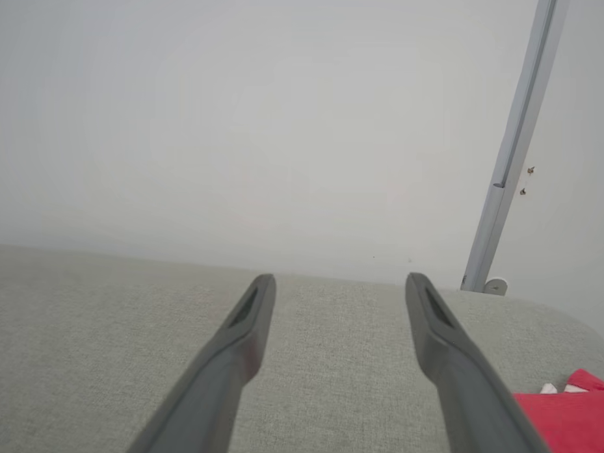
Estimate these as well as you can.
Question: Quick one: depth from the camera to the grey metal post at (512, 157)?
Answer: Estimated at 48.5cm.

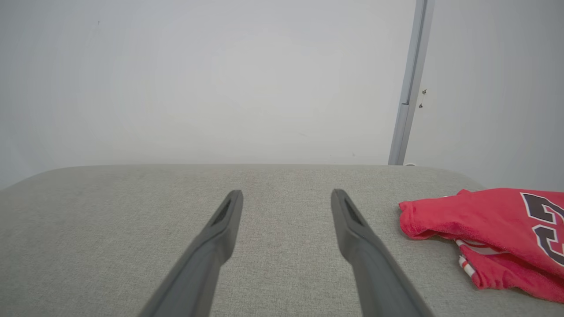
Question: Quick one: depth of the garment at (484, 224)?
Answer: Estimated at 23.0cm.

